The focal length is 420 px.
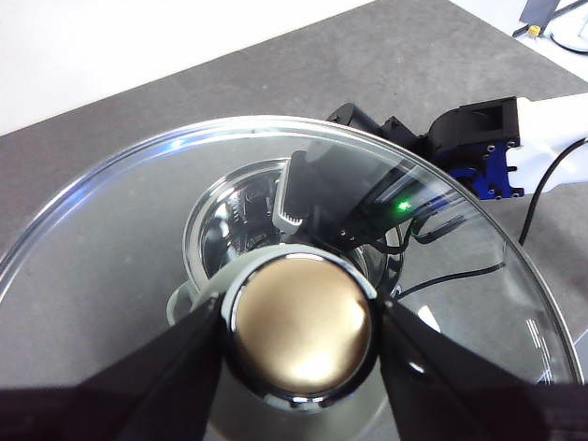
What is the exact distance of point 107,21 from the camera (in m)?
0.67

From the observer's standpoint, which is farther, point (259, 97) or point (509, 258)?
point (259, 97)

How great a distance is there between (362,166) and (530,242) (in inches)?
20.99

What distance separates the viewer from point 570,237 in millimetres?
647

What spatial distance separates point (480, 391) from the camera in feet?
0.23

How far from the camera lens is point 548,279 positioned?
0.60 m

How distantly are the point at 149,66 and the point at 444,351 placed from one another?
791 millimetres

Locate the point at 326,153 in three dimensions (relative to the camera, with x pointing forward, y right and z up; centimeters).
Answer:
(21.7, 1.7, 3.4)

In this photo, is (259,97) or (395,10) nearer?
(259,97)

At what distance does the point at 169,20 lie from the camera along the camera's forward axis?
0.73 metres

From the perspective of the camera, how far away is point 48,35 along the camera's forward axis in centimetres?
62.7

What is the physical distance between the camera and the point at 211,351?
4.13 inches

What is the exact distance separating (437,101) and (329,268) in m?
0.80

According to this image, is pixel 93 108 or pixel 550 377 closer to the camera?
pixel 550 377

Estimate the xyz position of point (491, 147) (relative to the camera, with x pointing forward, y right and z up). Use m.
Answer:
(0.374, 0.174, 0.065)

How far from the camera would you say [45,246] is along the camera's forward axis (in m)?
0.20

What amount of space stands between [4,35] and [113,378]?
0.69m
